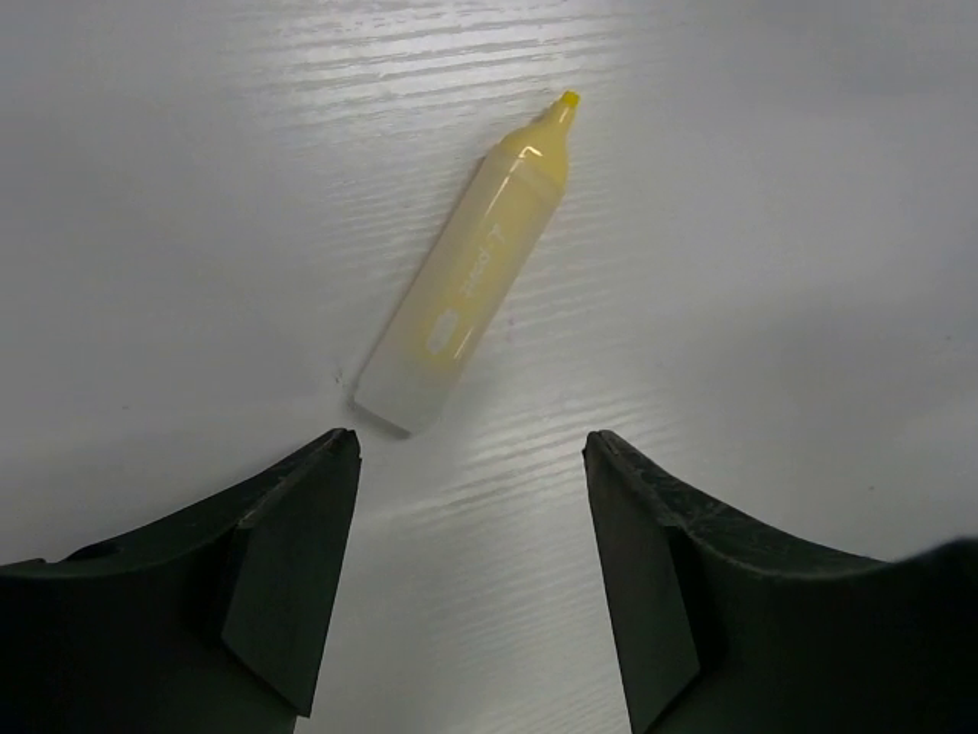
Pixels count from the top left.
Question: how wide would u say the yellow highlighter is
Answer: Maybe 2.4 centimetres.

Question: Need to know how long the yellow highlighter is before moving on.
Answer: Roughly 10.3 centimetres at its longest.

